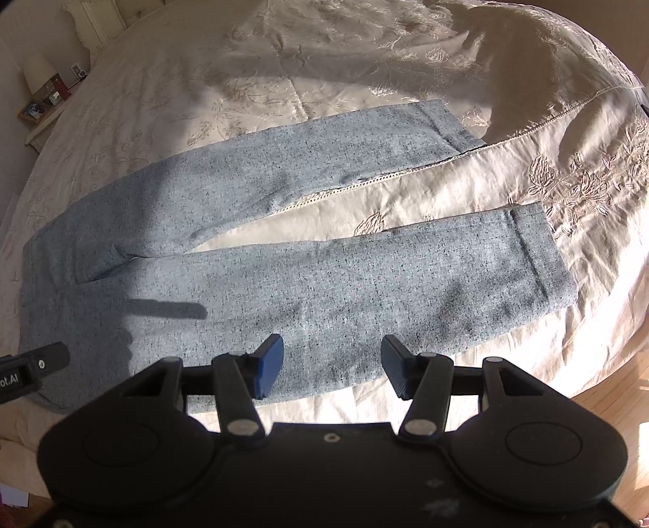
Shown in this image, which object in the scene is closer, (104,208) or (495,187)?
(495,187)

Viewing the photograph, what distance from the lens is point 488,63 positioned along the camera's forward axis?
44.3 centimetres

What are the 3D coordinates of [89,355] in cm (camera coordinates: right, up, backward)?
(-33.9, -12.2, -31.2)

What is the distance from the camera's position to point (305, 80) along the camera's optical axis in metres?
0.497

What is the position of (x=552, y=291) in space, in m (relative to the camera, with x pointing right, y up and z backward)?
(0.247, -0.025, -0.270)

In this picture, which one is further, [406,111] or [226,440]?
[406,111]

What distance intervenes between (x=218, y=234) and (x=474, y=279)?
31.2 cm

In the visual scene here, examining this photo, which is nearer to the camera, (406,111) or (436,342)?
(436,342)

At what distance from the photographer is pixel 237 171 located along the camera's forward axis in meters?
0.414

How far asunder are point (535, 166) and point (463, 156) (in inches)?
4.41

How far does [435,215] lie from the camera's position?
344 millimetres

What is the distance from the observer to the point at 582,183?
298mm

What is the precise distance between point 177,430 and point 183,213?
40.4 centimetres

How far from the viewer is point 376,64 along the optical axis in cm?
50.1

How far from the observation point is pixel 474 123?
1.338ft

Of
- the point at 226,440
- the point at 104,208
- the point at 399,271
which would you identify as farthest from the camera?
the point at 104,208

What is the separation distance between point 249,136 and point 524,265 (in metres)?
0.434

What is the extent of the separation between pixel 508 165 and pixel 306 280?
31.5cm

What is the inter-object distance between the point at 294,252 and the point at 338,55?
0.479m

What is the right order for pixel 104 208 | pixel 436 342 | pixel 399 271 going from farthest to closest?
pixel 104 208, pixel 399 271, pixel 436 342

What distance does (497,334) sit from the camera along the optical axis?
272mm

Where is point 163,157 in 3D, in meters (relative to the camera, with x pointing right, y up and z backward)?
(-0.297, 0.198, -0.455)

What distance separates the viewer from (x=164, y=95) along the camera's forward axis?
57.2 centimetres
